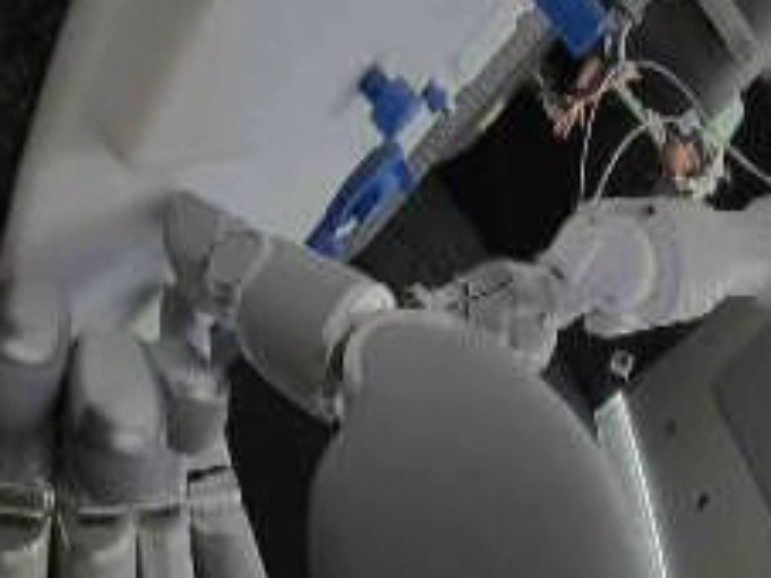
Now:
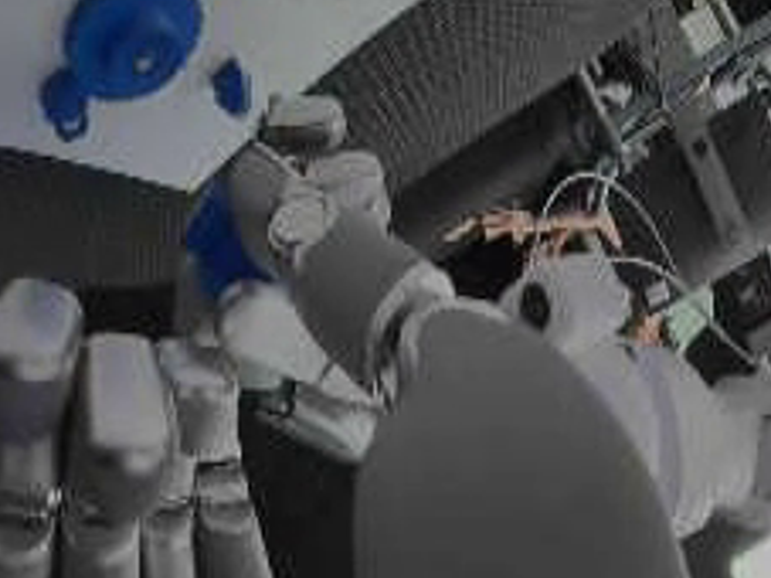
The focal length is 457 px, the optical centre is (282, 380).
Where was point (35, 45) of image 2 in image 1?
[313, 219]
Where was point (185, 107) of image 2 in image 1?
hidden
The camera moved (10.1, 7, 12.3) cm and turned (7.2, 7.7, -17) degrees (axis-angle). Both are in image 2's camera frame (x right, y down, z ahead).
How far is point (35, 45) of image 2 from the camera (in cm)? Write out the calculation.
In image 1: (313, 219)
Lens distortion: too large to triangulate
Estimated depth ~ 15.4 cm
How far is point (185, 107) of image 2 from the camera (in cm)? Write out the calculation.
In image 1: hidden, so can't triangulate
Estimated depth ~ 24.9 cm
